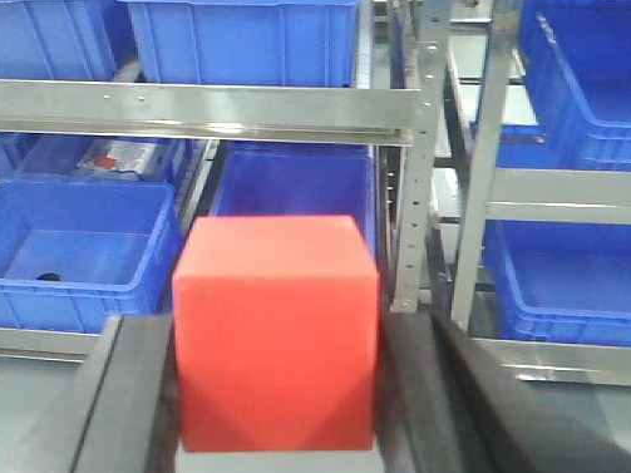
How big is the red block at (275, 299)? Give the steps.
Physical size ≈ 4.0 cm
Edge pixels: (275, 218), (277, 450)
Size in the image = √((277 - 275)² + (450 - 218)²) = 232 px
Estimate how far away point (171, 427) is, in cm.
9.4
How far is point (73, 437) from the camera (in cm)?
8.0
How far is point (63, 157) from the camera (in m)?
1.550
